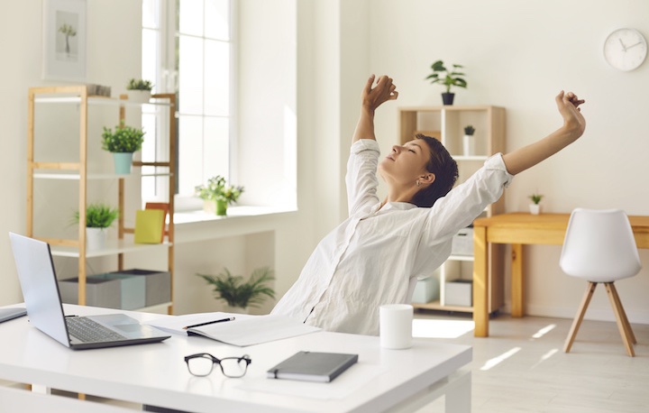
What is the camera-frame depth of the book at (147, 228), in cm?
426.2
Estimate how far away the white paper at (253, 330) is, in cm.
203.5
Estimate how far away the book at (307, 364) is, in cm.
163.1
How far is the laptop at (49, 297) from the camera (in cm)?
195.0
